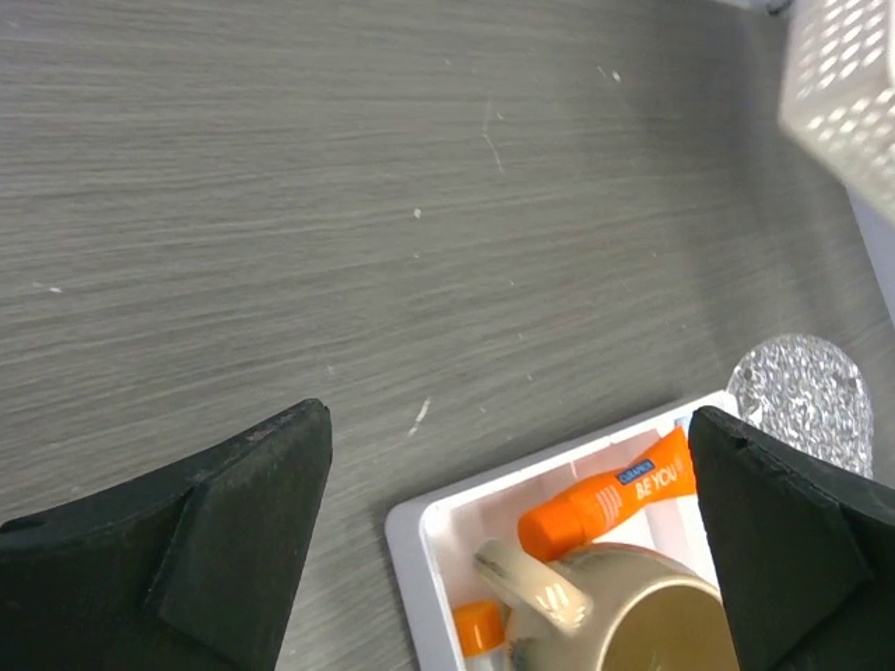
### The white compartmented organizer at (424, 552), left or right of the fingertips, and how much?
left 4.1 cm

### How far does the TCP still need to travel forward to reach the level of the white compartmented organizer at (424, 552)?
around 2.3 cm

